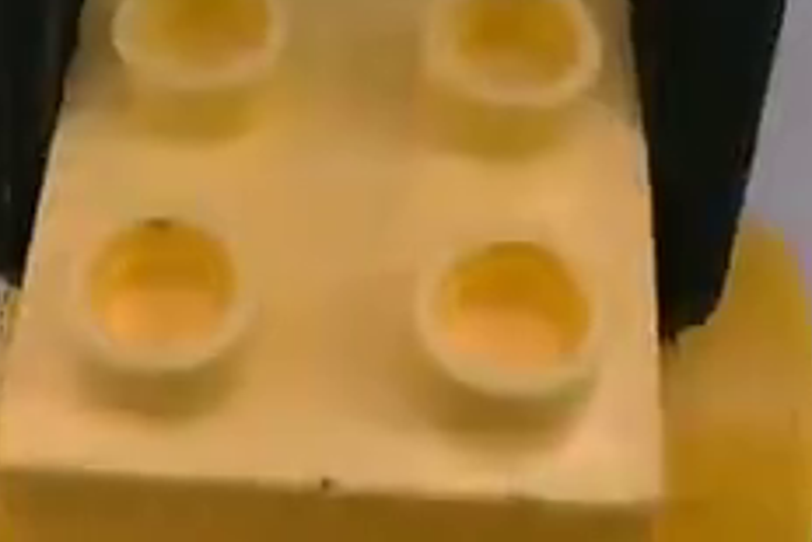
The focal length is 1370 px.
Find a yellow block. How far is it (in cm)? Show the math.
Location: (334, 340)
Edges: (32, 251), (651, 285)
Span in pixels = √((651 − 32)² + (285 − 251)²) = 620 px
Physical span ≈ 3.3 cm
Depth = focal length × physical span / span in pixels = 1370 × 3.3 / 620 = 7.3 cm
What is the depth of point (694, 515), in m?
0.088
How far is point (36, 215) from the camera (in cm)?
7.8
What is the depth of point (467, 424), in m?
0.069
